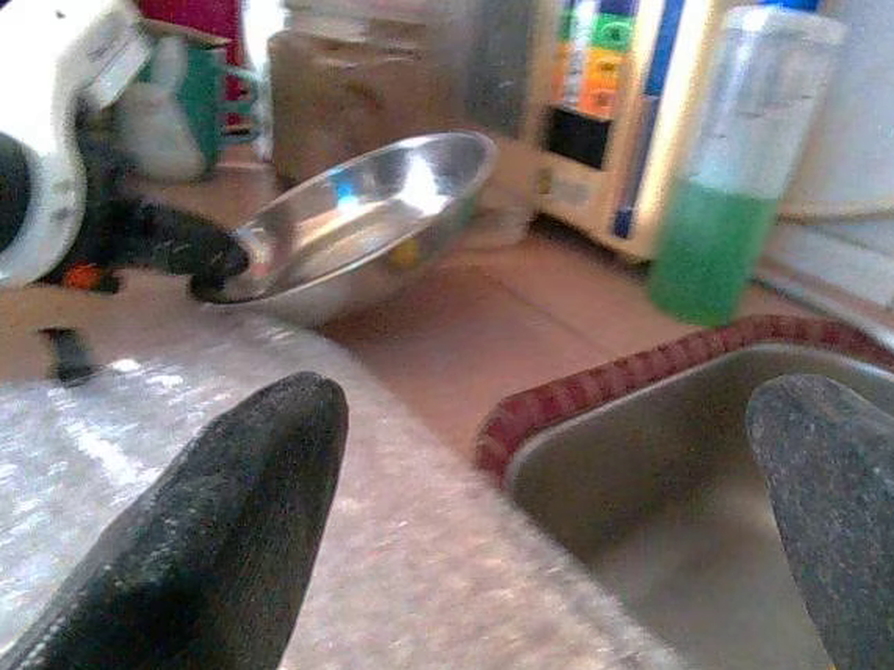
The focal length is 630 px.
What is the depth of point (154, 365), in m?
0.234
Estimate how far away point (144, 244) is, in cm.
26.3
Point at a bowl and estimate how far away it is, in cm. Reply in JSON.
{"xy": [353, 219], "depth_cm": 35.7}
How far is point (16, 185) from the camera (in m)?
0.217
